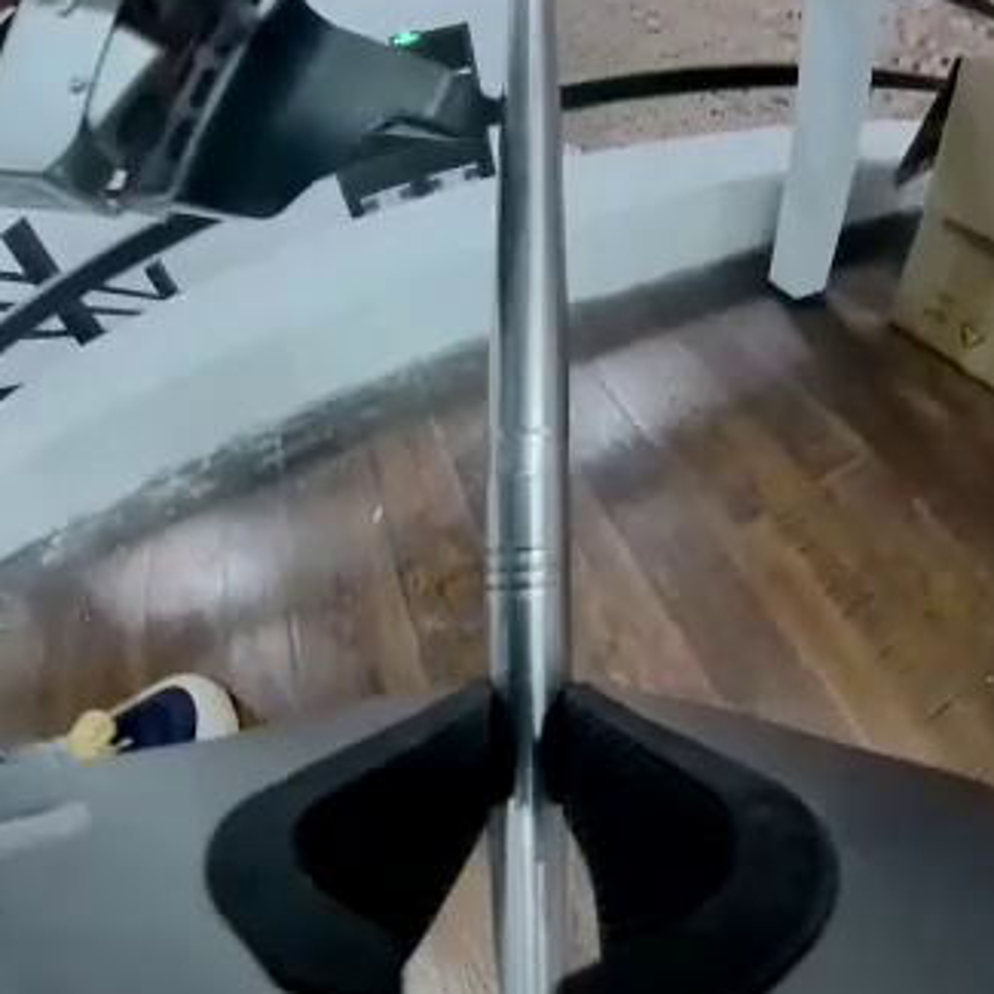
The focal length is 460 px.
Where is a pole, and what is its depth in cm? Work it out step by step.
Location: (527, 325)
Endpoints: (487, 561), (567, 561)
Size in the image = 567 - 487 = 80 px
True size ~ 1.8 cm
Distance from the camera = focal length * true size / size in the image = 460 * 1.8 / 80 = 10.3 cm
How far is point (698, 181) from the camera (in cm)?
48.6
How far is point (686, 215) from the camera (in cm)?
49.6
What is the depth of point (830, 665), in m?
0.26
